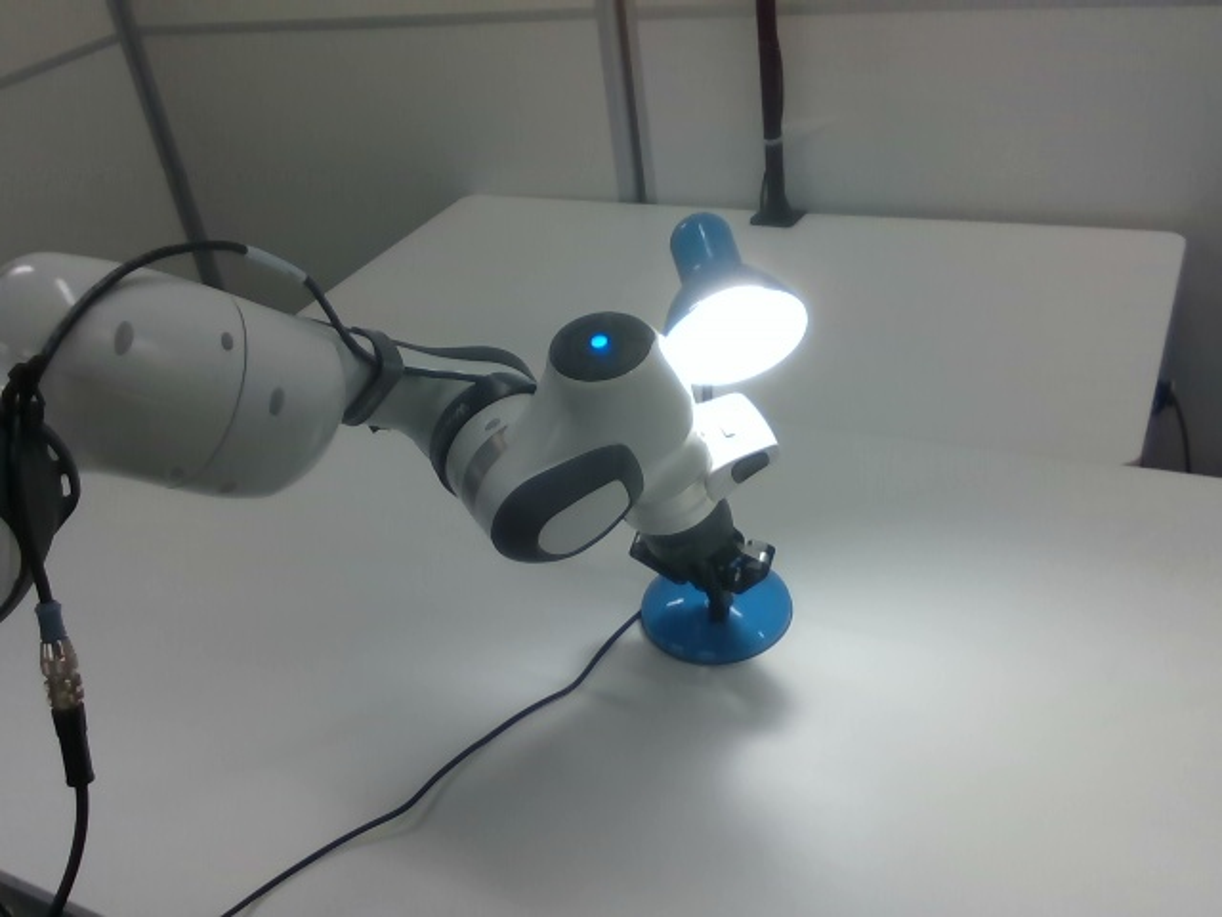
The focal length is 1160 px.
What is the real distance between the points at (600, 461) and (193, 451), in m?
0.27
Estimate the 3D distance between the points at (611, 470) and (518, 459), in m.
0.06
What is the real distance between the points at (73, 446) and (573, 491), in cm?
31.5
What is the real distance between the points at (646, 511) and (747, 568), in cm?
14.3
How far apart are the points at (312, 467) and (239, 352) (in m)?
0.08
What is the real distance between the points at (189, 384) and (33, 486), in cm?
9.3
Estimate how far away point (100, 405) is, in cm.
55.1
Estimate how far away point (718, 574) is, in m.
0.98
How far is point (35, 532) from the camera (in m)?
0.51
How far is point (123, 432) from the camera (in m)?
0.56
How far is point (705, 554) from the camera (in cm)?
91.5
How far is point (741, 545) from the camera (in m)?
0.94
